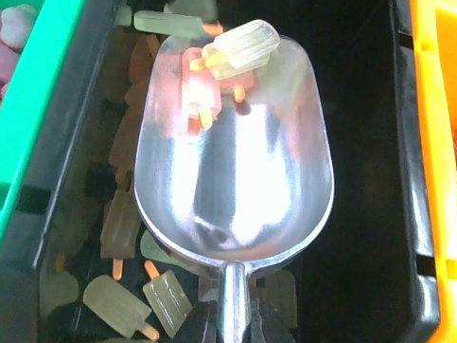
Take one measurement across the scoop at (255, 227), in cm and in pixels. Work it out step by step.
Real size: about 4.6 cm
Endpoints: (148, 227), (321, 228)
Size in pixels = sqrt((321 - 148)^2 + (228 - 227)^2) = 173 px
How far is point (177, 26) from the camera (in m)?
0.148
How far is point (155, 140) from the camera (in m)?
0.120
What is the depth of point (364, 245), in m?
0.137
